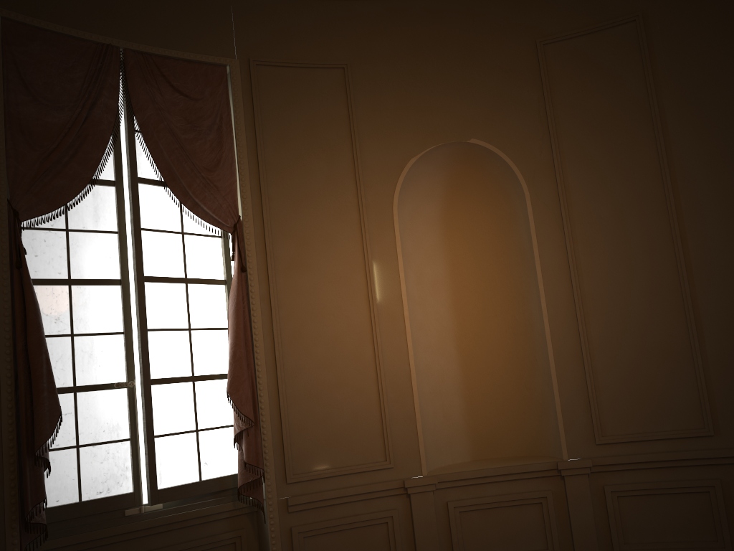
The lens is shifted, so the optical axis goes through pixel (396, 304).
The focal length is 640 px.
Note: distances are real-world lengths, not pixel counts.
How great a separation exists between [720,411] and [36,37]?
180 inches

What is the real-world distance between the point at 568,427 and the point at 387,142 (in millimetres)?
2302

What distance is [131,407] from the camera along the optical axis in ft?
12.3

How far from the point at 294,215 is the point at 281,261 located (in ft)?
1.08

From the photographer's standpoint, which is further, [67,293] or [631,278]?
[631,278]

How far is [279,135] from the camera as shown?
4289mm

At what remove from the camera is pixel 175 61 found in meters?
4.10

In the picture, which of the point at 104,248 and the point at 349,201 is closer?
the point at 104,248

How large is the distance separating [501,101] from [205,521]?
3.41 metres

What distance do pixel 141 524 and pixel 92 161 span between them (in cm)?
211

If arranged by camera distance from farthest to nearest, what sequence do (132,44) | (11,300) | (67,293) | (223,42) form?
(223,42) → (132,44) → (67,293) → (11,300)

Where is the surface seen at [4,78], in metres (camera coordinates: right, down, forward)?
(-2.12, -1.22, 3.43)

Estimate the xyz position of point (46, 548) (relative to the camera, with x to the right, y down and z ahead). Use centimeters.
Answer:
(-185, 129, 337)

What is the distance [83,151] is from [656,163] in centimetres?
354

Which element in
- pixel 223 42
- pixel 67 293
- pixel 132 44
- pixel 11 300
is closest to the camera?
pixel 11 300

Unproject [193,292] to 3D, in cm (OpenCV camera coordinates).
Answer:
(-129, -8, 406)

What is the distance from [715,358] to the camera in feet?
13.0

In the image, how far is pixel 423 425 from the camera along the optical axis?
14.4 ft

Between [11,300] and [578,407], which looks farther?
[578,407]

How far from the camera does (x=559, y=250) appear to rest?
432 centimetres

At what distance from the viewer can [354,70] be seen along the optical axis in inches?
177

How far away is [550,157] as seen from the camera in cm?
439

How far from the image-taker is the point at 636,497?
160 inches
